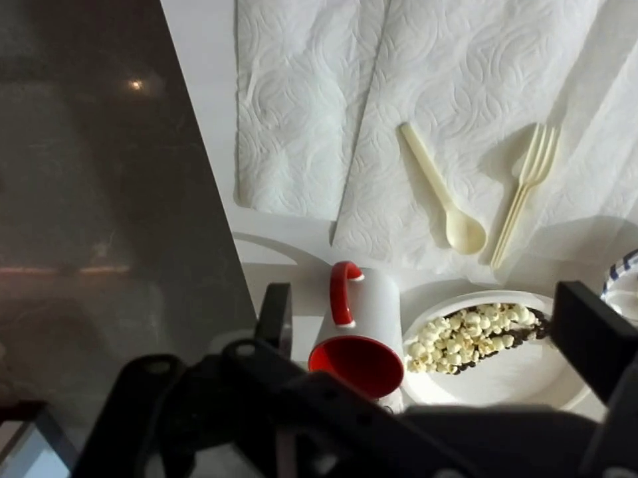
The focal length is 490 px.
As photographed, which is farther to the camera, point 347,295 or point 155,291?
point 155,291

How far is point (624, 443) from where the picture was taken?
2.92 inches

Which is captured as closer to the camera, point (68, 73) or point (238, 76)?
point (238, 76)

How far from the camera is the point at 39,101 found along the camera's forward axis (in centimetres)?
129.7

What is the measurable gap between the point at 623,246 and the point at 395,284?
21.6 cm

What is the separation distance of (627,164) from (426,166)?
16.5 centimetres

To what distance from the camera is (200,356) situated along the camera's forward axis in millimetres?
1777

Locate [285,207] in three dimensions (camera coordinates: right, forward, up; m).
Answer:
(-0.033, 0.480, 0.031)

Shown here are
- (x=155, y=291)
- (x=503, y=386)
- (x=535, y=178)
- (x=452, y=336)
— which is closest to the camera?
(x=535, y=178)

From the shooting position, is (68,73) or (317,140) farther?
(68,73)

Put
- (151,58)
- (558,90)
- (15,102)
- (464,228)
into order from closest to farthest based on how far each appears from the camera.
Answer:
(558,90)
(464,228)
(151,58)
(15,102)

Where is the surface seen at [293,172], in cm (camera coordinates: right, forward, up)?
(-2.4, 45.7, 6.2)

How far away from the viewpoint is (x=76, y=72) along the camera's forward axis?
1.24 meters

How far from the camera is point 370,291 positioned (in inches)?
18.70

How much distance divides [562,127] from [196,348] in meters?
1.58

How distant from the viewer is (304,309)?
0.56 m

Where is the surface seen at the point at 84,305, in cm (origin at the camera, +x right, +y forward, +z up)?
(-81.6, 172.4, -23.1)

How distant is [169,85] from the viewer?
1.22 meters

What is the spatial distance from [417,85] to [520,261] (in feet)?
0.66

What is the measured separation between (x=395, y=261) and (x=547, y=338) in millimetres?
194

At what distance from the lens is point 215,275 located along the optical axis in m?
1.55

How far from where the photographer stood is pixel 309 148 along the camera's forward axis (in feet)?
1.45

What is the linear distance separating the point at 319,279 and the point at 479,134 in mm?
224
